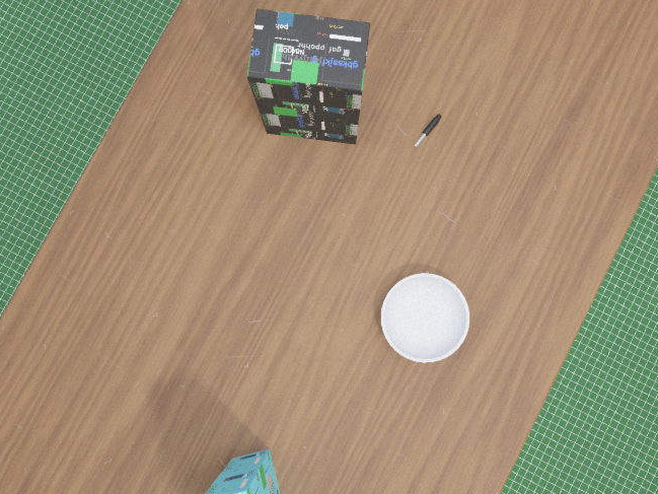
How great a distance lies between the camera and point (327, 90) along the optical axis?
56.6 cm

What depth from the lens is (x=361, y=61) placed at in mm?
559

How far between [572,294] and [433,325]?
0.495 ft

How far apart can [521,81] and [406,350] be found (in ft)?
1.04

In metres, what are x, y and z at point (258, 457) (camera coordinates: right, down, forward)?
(-0.068, 0.203, 0.642)

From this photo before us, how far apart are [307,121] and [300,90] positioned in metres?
0.08

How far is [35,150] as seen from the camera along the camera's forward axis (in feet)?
4.83

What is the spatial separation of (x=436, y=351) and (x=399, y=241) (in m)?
0.12

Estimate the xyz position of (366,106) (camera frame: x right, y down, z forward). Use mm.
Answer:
(41, -151, 723)

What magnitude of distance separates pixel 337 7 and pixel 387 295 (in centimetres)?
32.0

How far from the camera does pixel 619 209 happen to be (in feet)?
2.32

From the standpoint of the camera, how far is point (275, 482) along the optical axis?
2.166 feet

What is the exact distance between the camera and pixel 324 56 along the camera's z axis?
560mm

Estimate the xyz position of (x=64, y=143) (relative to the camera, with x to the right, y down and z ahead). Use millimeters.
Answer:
(-573, -224, 1473)

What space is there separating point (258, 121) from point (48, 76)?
96.9cm

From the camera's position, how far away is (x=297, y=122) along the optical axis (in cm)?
66.5

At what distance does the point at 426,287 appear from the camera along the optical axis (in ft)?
2.27

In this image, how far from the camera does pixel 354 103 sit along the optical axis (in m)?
0.59
